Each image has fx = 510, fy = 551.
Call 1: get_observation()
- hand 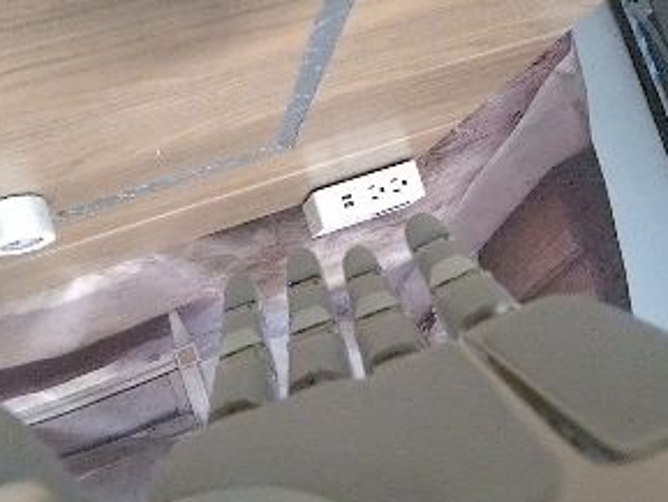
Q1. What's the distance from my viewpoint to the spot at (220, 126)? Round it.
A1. 32cm.

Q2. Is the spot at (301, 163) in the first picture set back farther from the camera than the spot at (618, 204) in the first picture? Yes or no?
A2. No.

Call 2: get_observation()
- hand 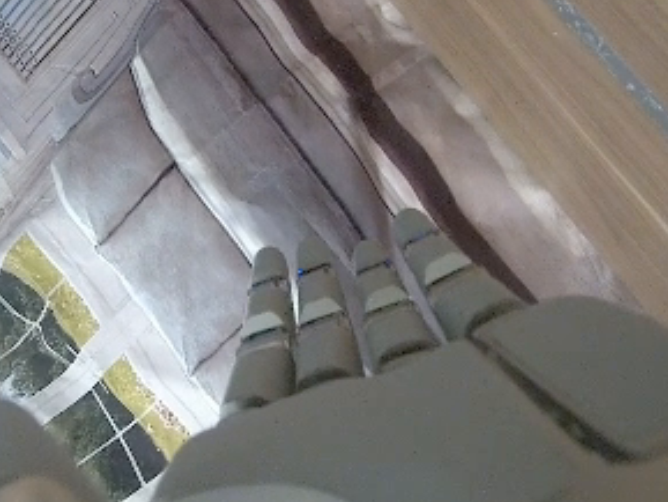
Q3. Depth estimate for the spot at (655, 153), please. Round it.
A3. 36cm.

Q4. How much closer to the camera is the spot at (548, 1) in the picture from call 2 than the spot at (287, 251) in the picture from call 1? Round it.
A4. 34cm.

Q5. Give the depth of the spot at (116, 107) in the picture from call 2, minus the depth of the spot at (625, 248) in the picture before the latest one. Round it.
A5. -98cm.

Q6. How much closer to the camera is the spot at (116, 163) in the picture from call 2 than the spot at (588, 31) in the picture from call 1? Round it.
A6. 106cm.

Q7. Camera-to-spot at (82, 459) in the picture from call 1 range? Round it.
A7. 57cm.

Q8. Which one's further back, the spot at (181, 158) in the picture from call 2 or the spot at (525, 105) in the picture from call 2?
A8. The spot at (181, 158) in the picture from call 2.

